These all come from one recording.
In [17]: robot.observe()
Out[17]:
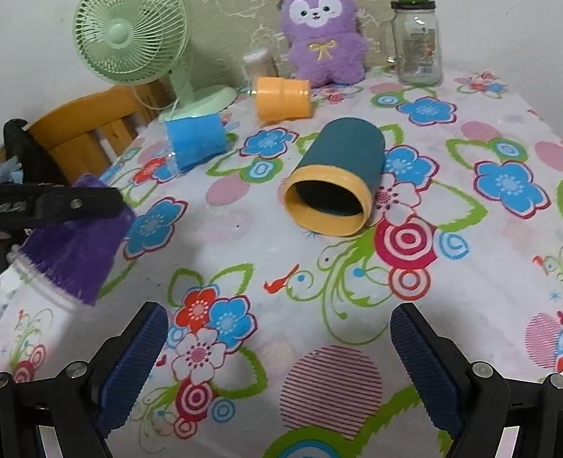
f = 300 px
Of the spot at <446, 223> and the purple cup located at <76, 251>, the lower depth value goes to the purple cup located at <76, 251>.
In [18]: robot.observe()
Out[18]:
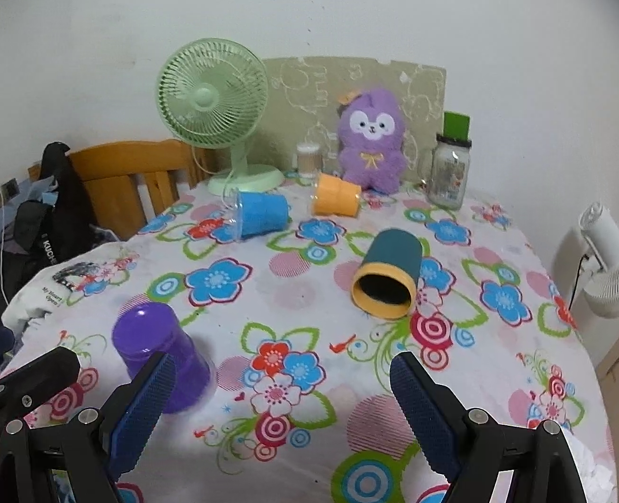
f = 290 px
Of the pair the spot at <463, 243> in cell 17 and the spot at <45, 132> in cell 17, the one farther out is the spot at <45, 132> in cell 17.
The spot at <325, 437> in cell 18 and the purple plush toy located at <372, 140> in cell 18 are fifty-two centimetres apart.
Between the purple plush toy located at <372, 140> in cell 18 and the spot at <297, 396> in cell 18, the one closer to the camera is the spot at <297, 396> in cell 18.
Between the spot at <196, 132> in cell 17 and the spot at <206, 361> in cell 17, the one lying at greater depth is the spot at <196, 132> in cell 17.
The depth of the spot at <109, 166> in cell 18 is seventy-five centimetres.
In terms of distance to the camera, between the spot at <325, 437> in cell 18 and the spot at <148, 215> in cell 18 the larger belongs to the spot at <148, 215> in cell 18.
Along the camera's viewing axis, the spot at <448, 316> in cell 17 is sixteen centimetres out.
